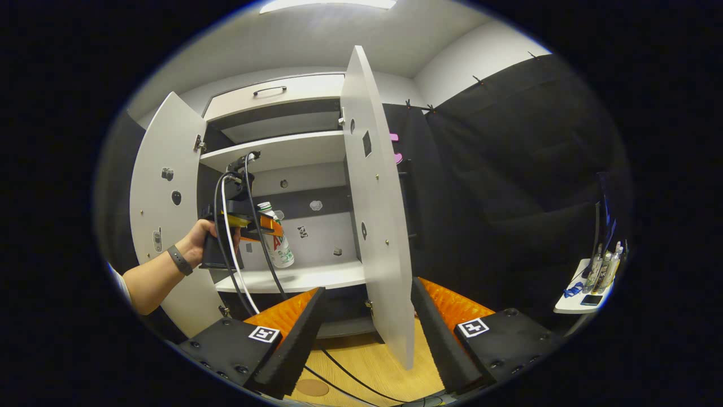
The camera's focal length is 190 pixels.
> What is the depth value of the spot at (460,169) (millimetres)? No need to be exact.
1053 mm
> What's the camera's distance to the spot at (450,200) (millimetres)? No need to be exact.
1132 mm
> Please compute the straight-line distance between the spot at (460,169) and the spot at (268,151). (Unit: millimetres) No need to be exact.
1102 mm
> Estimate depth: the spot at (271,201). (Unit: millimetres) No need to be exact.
784 mm
